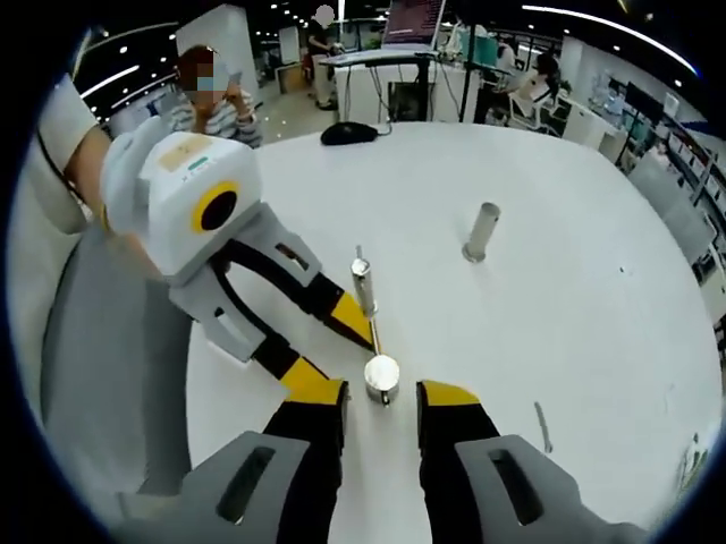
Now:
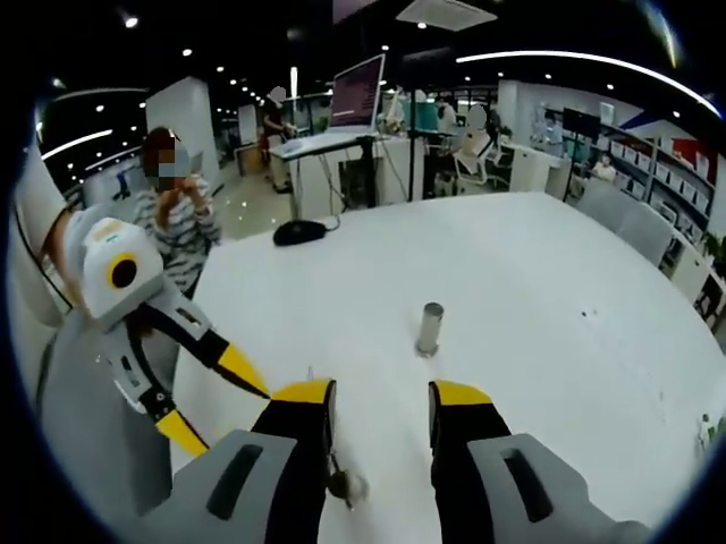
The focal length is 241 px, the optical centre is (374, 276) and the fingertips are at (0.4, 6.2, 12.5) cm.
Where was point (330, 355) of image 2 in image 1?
[376, 245]
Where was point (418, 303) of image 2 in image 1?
[469, 209]
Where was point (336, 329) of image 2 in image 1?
[384, 222]
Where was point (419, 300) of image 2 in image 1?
[469, 209]
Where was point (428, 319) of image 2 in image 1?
[483, 218]
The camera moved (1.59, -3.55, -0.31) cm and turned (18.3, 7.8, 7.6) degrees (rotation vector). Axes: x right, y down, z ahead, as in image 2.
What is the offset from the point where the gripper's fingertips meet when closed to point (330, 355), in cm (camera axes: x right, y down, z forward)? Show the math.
Match in image 1: (376, 245)
Lens distortion: too large to triangulate
Depth ≈ 25.4 cm
Right of the camera ≈ -4.9 cm
Down from the camera ≈ 8.7 cm
Offset = (right, down, depth) - fingertips = (-4.9, 8.7, 25.4) - (0.4, 6.2, 12.5) = (-5.3, 2.5, 12.9) cm
Would the fingertips close on that exact spot? no
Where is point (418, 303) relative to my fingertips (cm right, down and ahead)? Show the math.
Match in image 1: (469, 209)
Lens distortion: too large to triangulate
Depth ≈ 31.6 cm
Right of the camera = (x - centre x) × depth / focal length = (418 - 374) × 31.6 / 241 = 5.8 cm
Down from the camera = (y - centre y) × depth / focal length = (303 - 276) × 31.6 / 241 = 3.5 cm
Offset = (right, down, depth) - fingertips = (5.8, 3.5, 31.6) - (0.4, 6.2, 12.5) = (5.4, -2.7, 19.1) cm
Would the fingertips close on that exact spot? no
